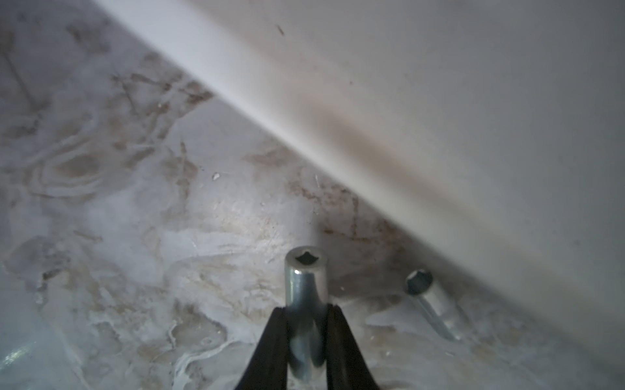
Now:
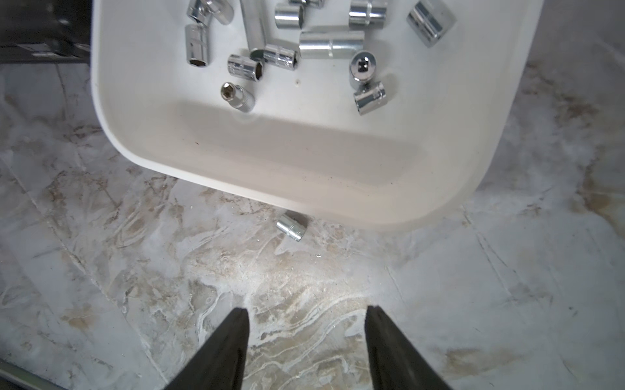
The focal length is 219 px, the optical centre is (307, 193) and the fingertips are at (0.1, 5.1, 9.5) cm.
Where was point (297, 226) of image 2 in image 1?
[450, 308]
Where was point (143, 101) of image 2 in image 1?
out of view
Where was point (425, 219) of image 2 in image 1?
out of view
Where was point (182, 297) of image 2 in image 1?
[157, 319]
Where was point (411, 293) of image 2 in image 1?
out of view
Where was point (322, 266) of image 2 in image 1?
[447, 369]
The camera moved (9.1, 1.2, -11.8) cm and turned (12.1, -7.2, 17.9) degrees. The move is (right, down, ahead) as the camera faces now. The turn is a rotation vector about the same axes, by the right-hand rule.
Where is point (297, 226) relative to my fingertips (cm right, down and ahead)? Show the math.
Match in image 1: (450, 308)
Lens distortion: small
Corrected for the turn = (450, 308) rotated by (-12.1, 7.2, -17.9) degrees = (562, 322)
Shift in x = 562 - 297 = 265 px
Pixels from centre = 562 - 307 = 255 px
Depth = (focal length * move right - pixels from centre * move ahead) / shift = (219 * 9.1 - 255 * (-11.8)) / 265 = (1992.9 - (-3009)) / 265 = 5001.9 / 265 = 18.9 cm
Right of the camera: about -0.9 cm
Down from the camera: about 2.6 cm
Offset = (right, down, depth) - fingertips = (-0.9, 2.6, 18.9) - (0.1, 5.1, 9.5) = (-1.0, -2.5, 9.4) cm
Would closing now pinch that exact spot? no
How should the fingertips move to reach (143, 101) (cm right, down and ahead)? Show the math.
Match in image 1: out of view, so can't triangulate
Depth: about 17.4 cm
Right of the camera: about -13.1 cm
Down from the camera: about -6.8 cm
Offset = (right, down, depth) - fingertips = (-13.1, -6.8, 17.4) - (0.1, 5.1, 9.5) = (-13.2, -11.9, 7.9) cm
Would closing now pinch that exact spot? no
